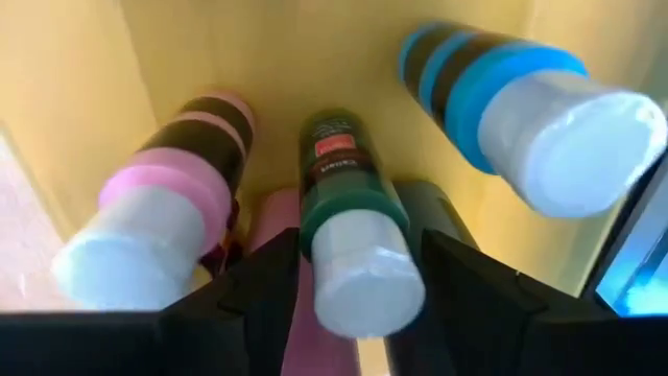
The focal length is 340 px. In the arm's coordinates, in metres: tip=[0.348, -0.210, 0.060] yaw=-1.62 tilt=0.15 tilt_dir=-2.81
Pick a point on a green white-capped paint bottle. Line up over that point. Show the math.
Green white-capped paint bottle: pixel (350, 224)
Where the gripper would land: (365, 243)
Gap right in the image ≈ -0.007 m
Gap up in the image ≈ 0.020 m
Image right, in the arm's axes = (cos(yaw), sin(yaw)) = (cos(-1.62), sin(-1.62)) = (-0.049, -0.999)
Image up, in the arm's axes = (-sin(yaw), cos(yaw)) = (0.999, -0.049)
Move = gap right · image right + gap up · image up = -0.007 · (-0.049, -0.999) + 0.020 · (0.999, -0.049) = (0.020, 0.006) m
Goal = tip + move = (0.348, -0.210) + (0.020, 0.006) = (0.368, -0.204) m
Distance to move = √(0.020² + 0.006²) = 0.021 m
Lined up before moving (within 0.02 m)? 0.021 ≥ 0.02, so no
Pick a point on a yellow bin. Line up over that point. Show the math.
Yellow bin: pixel (314, 52)
Where the gripper would land: (365, 243)
Gap right in the image ≈ -0.014 m
Gap up in the image ≈ 0.049 m
Image right, in the arm's axes = (cos(yaw), sin(yaw)) = (cos(-1.62), sin(-1.62)) = (-0.049, -0.999)
Image up, in the arm's axes = (-sin(yaw), cos(yaw)) = (0.999, -0.049)
Move = gap right · image right + gap up · image up = -0.014 · (-0.049, -0.999) + 0.049 · (0.999, -0.049) = (0.050, 0.012) m
Goal = tip + move = (0.348, -0.210) + (0.050, 0.012) = (0.398, -0.198) m
Distance to move = √(0.050² + 0.012²) = 0.051 m
Lined up before moving (within 0.02 m)? 0.051 ≥ 0.02, so no
